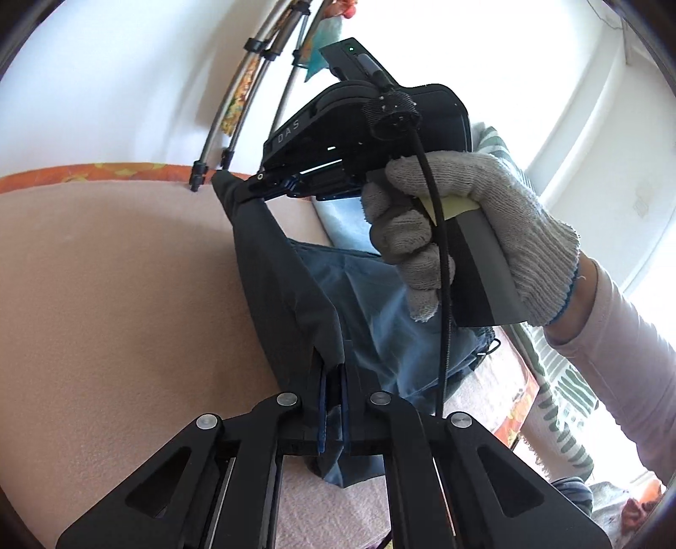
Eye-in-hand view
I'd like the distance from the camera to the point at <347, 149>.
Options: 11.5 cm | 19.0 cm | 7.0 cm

11.5 cm

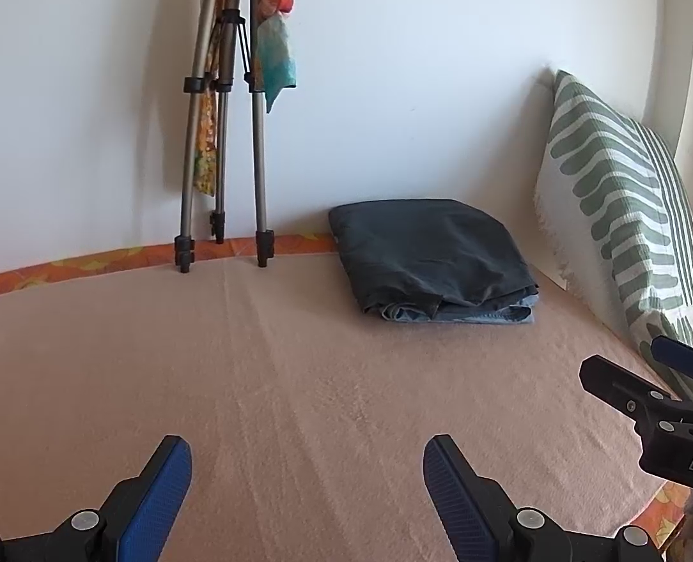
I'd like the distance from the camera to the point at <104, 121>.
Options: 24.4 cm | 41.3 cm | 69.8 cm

41.3 cm

